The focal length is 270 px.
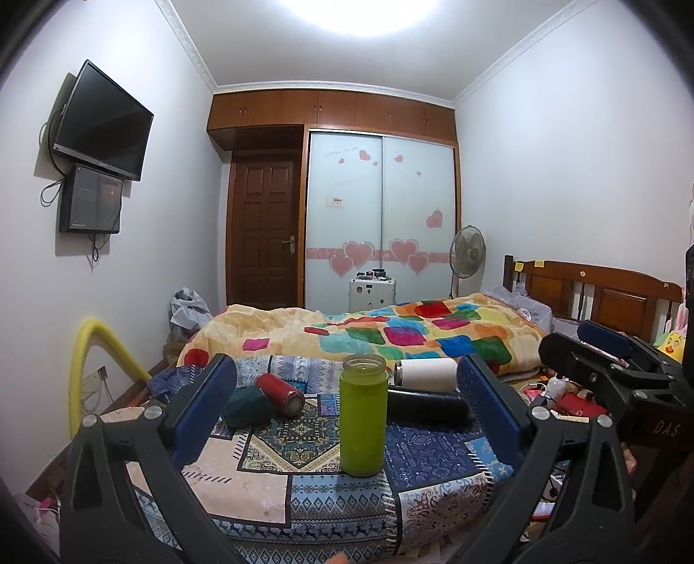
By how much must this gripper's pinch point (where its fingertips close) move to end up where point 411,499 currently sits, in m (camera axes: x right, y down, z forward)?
(0.082, 0.248, 0.118)

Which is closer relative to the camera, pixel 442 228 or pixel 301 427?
pixel 301 427

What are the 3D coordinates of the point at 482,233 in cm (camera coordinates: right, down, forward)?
(116.5, -40.0, 208.9)

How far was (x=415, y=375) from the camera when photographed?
1.700ft

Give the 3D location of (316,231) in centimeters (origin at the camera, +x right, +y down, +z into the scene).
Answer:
(-27.8, -42.6, 234.8)

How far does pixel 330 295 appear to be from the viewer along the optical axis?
7.913 ft

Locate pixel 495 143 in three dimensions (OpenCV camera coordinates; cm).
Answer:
(120.9, -110.9, 172.8)

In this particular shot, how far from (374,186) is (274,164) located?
126.5 cm

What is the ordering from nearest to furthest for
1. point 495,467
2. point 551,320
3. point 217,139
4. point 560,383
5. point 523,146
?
point 495,467, point 560,383, point 551,320, point 523,146, point 217,139

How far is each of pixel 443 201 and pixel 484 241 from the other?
60.9cm

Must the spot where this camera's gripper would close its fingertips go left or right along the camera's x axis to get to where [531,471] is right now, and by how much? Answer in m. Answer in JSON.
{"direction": "right", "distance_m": 0.050}

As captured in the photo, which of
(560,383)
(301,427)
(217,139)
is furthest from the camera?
(217,139)

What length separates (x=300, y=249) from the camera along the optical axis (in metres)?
2.318

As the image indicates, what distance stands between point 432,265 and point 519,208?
3.445 feet

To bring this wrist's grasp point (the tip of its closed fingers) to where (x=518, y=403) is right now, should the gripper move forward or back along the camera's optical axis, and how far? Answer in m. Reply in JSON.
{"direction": "back", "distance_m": 0.055}

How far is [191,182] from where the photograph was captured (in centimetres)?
196.2

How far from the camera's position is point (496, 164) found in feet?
5.822

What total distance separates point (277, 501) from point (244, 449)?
12.6 cm

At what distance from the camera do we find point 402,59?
164.9 centimetres

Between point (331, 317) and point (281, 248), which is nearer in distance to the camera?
point (331, 317)

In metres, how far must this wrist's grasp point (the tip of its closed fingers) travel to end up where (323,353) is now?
0.695

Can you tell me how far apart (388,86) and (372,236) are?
1.568 metres

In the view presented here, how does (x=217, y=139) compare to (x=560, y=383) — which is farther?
(x=217, y=139)

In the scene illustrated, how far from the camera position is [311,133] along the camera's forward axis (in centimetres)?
222.0

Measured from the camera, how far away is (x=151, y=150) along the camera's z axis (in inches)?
48.50

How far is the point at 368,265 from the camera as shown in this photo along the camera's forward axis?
2.416 meters

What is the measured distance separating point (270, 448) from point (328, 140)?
8.109ft
